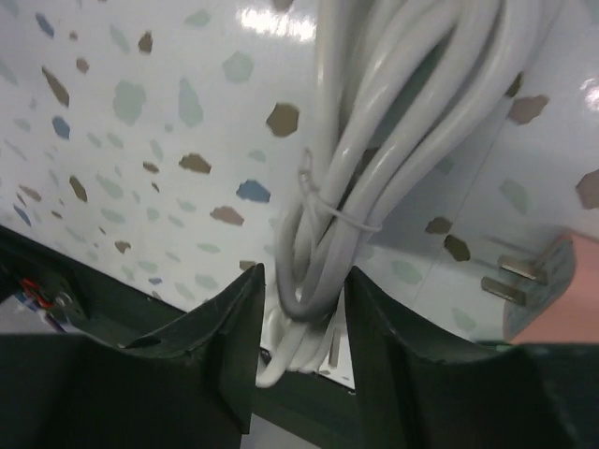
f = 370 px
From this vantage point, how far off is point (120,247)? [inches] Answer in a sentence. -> The estimated depth of point (120,247) from the camera is 10.2 inches.
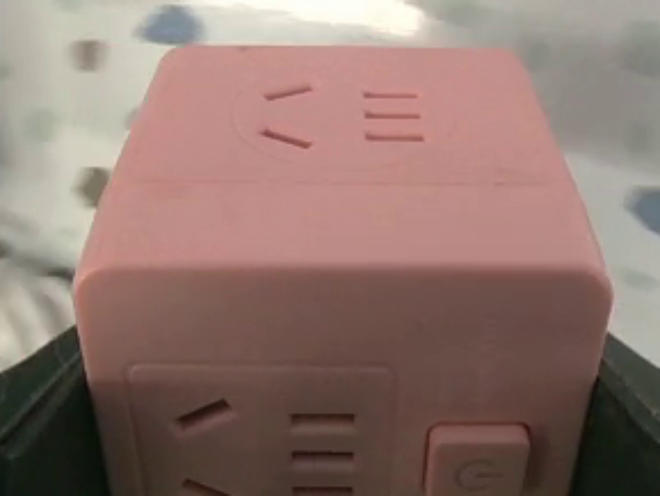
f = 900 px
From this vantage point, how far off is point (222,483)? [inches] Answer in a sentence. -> The estimated depth of point (222,483) from the camera is 4.4 inches.
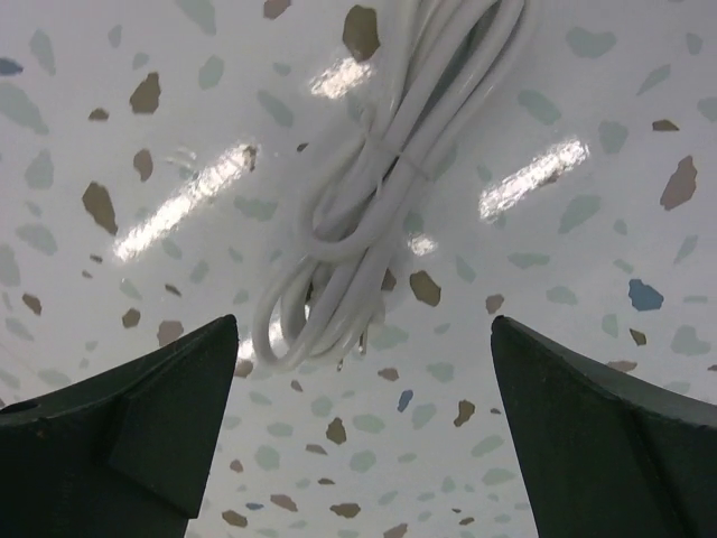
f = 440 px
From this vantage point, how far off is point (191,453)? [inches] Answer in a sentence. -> The estimated depth of point (191,453) from the camera is 4.4 inches.
